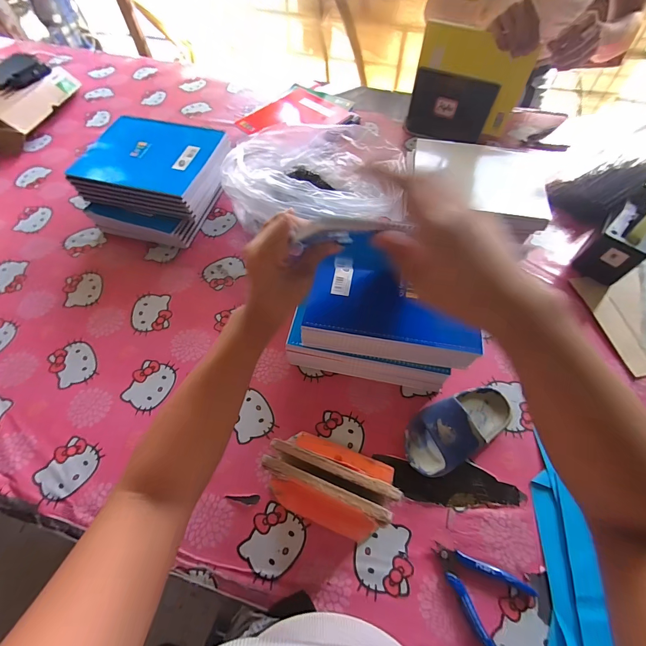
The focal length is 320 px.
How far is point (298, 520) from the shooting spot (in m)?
0.44

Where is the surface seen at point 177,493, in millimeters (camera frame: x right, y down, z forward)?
(-128, 150, 283)

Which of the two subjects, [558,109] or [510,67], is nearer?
[510,67]

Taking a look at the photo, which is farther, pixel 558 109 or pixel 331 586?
pixel 558 109

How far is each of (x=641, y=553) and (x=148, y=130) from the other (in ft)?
3.00

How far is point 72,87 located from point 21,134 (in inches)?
8.99

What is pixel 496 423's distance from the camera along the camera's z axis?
482 mm

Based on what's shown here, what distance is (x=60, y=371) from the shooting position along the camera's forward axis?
54.7 centimetres

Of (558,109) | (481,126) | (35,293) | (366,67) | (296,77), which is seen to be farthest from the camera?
(296,77)

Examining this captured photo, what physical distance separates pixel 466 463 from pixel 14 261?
36.94 inches

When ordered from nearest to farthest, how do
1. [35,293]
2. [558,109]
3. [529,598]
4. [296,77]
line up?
1. [529,598]
2. [35,293]
3. [558,109]
4. [296,77]

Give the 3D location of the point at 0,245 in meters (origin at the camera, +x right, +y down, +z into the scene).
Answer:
(-0.692, -0.167, 0.691)

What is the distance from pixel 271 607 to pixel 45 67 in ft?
4.50

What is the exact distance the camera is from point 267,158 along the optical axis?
647 mm

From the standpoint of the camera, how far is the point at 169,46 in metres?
1.54

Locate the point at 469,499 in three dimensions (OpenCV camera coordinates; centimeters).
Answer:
(20.4, 24.6, 44.9)

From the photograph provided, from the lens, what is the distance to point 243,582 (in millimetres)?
404

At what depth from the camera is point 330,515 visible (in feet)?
1.44

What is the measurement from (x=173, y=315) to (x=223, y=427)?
356 mm

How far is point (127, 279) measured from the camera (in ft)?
2.10

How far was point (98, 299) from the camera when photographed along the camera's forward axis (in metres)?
0.62

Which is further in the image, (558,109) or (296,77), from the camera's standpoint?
(296,77)

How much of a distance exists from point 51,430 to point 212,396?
14.86 inches
